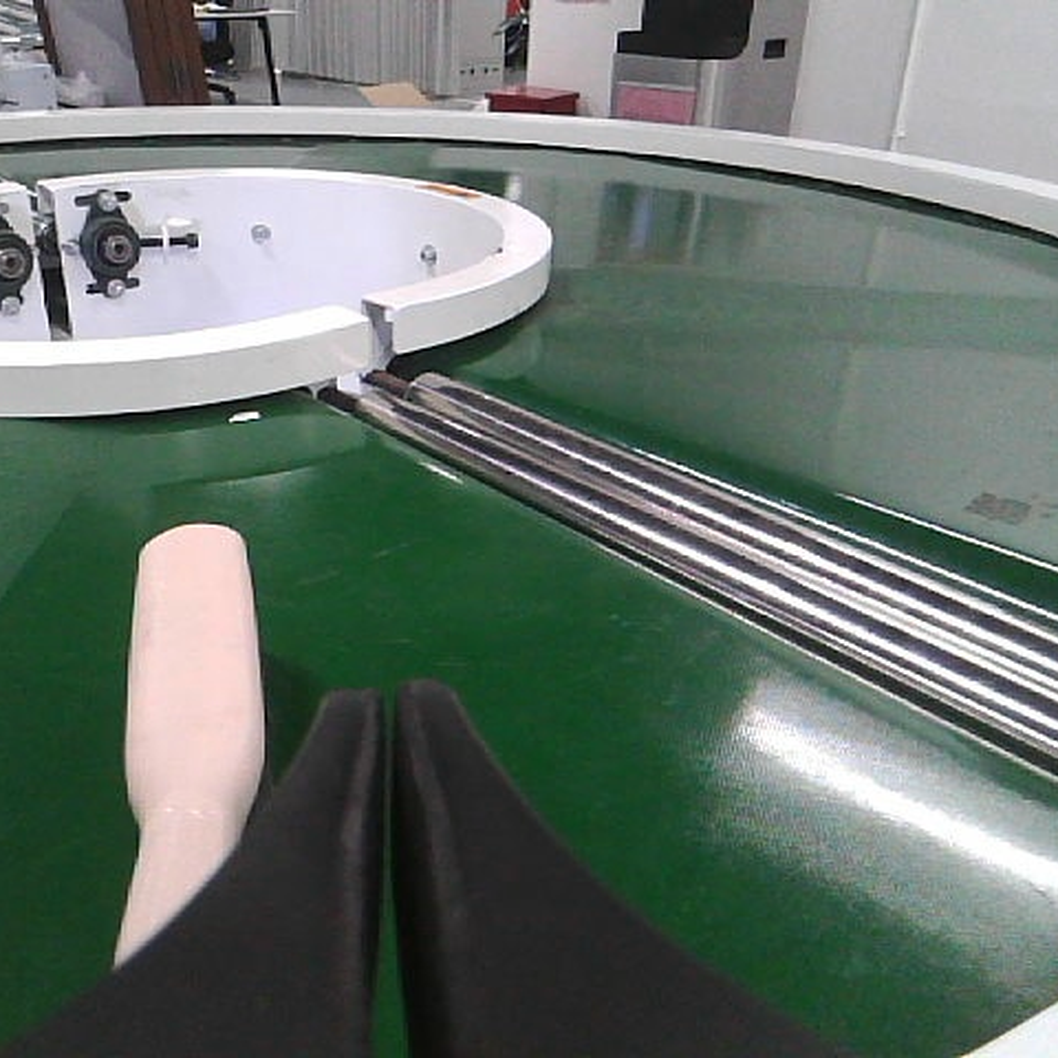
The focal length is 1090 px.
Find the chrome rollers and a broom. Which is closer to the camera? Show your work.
Chrome rollers: pixel (732, 554), depth ≈ 50.4 cm
Broom: pixel (192, 706), depth ≈ 33.1 cm
Depths: 33.1 < 50.4
Closer to the camera: broom
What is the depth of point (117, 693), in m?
0.419
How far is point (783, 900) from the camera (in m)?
0.322
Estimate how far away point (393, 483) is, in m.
0.577
